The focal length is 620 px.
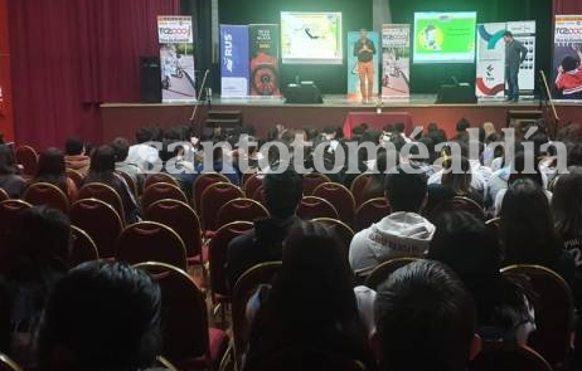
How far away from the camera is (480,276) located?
1.94 meters

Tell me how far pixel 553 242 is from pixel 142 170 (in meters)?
4.92

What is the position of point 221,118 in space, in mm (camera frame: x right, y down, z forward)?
(-1308, -1273, 11889)

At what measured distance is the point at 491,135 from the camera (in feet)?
30.1

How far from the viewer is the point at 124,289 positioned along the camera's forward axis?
1.29m

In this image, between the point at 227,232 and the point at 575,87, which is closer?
the point at 227,232

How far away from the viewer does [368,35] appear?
1273 cm

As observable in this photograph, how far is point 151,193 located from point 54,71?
9118 millimetres

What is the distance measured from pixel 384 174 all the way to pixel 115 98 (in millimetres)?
9577

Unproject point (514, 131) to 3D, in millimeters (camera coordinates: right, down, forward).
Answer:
(3313, -798, 8890)

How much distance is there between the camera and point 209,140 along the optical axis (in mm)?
8784

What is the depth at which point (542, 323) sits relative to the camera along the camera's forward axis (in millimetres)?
2466

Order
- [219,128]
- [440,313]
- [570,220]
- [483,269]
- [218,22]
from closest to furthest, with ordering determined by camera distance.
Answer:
[440,313] < [483,269] < [570,220] < [219,128] < [218,22]

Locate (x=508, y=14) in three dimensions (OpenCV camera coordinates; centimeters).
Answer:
(499, -393, 1364)

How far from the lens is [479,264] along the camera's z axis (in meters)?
1.93

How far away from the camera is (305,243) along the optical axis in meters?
1.93

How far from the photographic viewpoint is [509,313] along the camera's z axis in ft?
6.33

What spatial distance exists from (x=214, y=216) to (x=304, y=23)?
9274 millimetres

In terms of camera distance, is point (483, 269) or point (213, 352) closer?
point (483, 269)

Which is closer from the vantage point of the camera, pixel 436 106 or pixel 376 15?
pixel 436 106

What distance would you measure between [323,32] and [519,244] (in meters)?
11.4

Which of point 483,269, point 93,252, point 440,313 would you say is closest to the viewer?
point 440,313

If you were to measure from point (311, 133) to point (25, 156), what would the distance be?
380 centimetres
